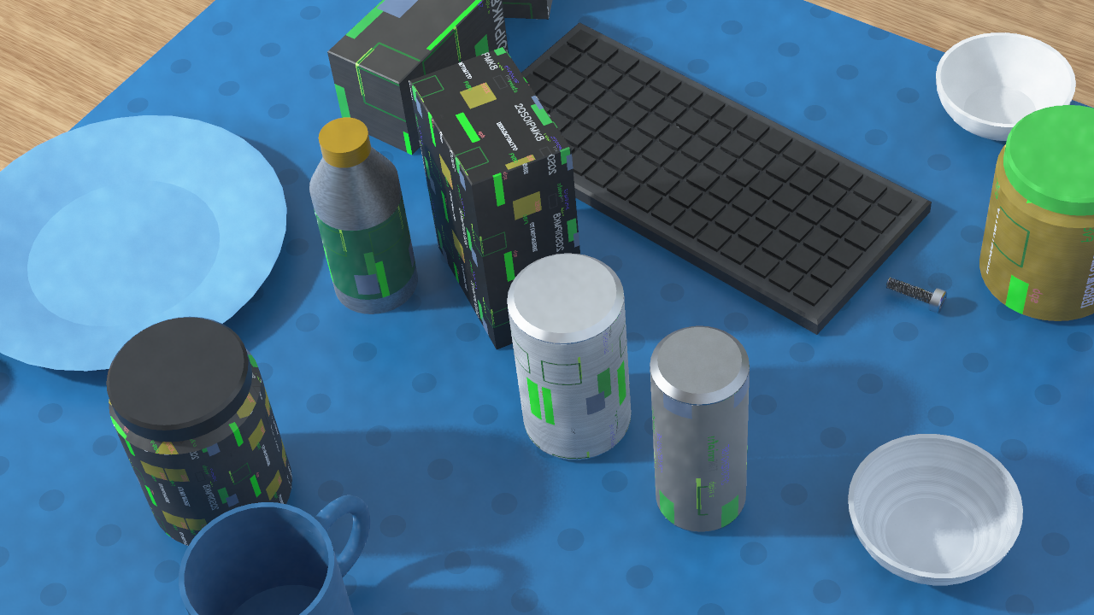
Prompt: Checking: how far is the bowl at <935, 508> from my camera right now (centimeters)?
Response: 103.8 centimetres

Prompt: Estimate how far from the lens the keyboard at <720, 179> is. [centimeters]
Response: 120.2 centimetres

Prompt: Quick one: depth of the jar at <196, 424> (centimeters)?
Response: 96.8 centimetres

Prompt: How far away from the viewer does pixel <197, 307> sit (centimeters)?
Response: 116.9 centimetres

